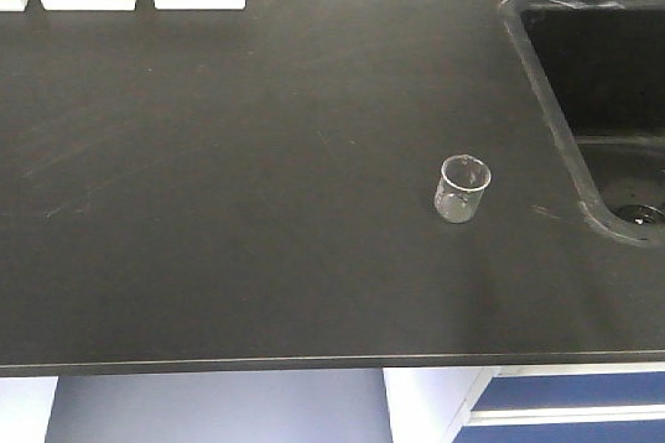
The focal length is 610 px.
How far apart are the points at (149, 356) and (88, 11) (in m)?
0.565
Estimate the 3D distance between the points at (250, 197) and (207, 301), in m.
0.133
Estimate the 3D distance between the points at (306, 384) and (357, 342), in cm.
82.0
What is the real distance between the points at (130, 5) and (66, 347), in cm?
52.8
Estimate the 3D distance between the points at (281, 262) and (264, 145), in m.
0.169
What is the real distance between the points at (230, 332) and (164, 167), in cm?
22.5
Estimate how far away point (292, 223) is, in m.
0.650
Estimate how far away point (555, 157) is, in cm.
70.6
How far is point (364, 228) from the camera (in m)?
0.637
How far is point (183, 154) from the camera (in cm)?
71.1
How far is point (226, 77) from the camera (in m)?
0.792
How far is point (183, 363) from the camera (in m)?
0.547
